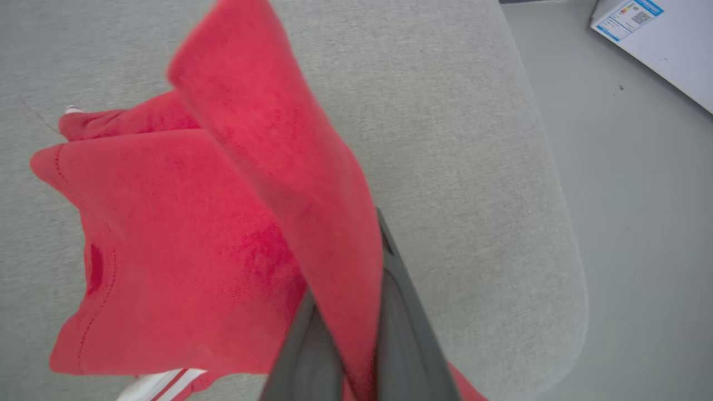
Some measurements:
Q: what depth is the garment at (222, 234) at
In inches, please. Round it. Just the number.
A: 6
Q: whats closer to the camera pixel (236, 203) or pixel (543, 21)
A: pixel (236, 203)
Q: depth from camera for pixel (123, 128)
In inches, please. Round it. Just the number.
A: 6
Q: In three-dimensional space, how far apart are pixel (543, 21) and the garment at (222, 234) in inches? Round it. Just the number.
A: 32
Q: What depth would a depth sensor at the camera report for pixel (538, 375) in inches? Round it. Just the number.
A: 8
